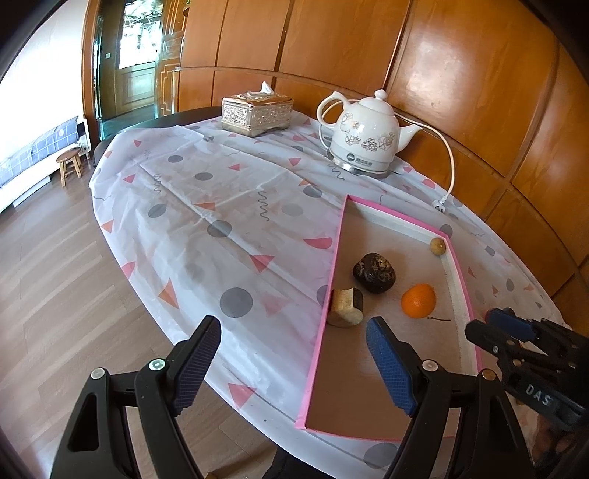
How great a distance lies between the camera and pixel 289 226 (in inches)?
11.38

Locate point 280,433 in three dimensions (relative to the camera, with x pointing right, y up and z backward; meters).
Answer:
(-0.010, -0.148, -0.147)

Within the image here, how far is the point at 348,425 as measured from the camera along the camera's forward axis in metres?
0.139

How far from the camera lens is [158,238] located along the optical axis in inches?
9.32

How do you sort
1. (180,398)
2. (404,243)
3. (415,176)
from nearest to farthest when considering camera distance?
(180,398) → (404,243) → (415,176)

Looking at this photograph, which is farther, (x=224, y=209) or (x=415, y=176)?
(x=415, y=176)

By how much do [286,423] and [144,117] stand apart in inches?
147.78

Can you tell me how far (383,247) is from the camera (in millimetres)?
292

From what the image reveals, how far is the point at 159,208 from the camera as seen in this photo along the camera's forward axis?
0.266m

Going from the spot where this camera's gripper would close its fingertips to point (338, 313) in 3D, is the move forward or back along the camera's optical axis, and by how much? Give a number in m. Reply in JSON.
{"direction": "forward", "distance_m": 0.056}

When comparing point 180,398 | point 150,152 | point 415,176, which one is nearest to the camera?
point 180,398

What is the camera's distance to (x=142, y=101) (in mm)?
2577

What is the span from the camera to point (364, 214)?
12.81 inches

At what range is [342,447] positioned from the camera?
0.451ft

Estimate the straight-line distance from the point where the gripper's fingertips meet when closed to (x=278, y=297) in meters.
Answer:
0.084

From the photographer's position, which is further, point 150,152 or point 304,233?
point 150,152

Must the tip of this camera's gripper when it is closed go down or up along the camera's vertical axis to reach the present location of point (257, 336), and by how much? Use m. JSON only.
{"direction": "down", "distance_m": 0.034}

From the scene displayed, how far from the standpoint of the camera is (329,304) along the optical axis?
0.191 metres

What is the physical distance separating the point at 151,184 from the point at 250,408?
1.124 feet

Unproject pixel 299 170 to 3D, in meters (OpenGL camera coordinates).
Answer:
(0.013, 0.162, -0.404)

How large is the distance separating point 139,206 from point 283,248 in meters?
0.218

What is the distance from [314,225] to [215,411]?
621 millimetres

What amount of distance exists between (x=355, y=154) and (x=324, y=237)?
250mm

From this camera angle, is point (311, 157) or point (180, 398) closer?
point (180, 398)

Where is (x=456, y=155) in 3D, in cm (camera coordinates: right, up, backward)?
(40.0, 24.7, -40.6)

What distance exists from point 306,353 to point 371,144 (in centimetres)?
40.3

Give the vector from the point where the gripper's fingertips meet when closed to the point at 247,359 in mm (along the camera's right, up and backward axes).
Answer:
(-38, -52, -45)
